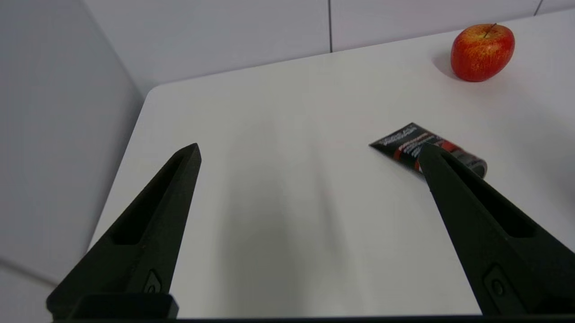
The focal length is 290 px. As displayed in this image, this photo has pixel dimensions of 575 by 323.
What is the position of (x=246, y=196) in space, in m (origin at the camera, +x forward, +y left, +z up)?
(0.373, 0.058, -0.040)

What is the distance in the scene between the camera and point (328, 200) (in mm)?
350

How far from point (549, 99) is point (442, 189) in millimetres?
444

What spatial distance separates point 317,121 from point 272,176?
0.399ft

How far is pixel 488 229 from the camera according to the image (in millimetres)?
78

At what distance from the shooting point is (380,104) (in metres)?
0.452

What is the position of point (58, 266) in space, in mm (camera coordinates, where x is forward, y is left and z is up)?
(323, 264, -114)

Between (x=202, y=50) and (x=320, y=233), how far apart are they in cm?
42.2

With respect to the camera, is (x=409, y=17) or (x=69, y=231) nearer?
(x=69, y=231)

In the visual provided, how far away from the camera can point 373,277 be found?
284mm

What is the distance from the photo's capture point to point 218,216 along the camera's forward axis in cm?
35.9

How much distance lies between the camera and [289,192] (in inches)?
14.45

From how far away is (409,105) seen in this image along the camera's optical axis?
44.1 cm

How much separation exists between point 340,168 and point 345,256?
0.121m

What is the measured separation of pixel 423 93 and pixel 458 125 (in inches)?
3.23

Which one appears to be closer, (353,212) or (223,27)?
(353,212)

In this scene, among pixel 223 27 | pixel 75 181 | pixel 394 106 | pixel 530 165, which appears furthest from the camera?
pixel 223 27

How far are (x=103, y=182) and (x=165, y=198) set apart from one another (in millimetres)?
418

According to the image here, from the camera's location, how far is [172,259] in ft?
0.283

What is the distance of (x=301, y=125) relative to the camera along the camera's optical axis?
1.467ft

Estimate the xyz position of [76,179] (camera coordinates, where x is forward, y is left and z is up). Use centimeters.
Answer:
(37.6, 28.2, -1.8)

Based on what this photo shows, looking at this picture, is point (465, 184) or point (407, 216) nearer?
point (465, 184)

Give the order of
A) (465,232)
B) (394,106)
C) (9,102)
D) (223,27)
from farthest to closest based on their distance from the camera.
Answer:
(223,27) → (394,106) → (9,102) → (465,232)
